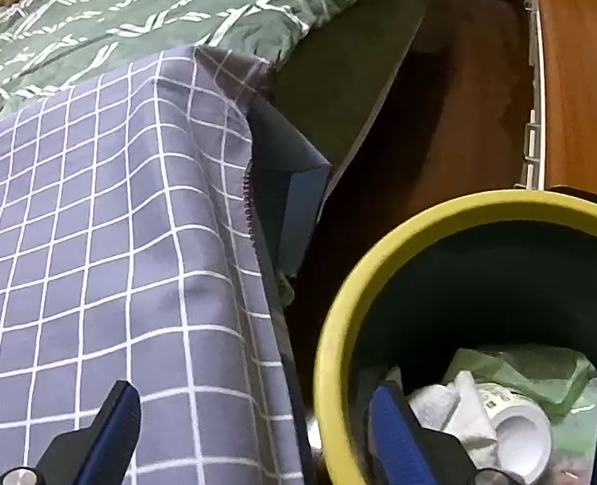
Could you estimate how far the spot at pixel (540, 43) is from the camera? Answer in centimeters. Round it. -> ~69cm
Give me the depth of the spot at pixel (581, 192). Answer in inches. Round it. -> ~17in
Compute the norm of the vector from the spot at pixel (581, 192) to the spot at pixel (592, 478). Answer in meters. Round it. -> ~0.29m
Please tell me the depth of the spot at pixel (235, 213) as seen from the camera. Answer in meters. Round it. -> ~0.26m
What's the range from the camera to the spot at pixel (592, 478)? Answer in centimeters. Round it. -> ~25cm
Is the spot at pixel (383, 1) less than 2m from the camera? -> Yep
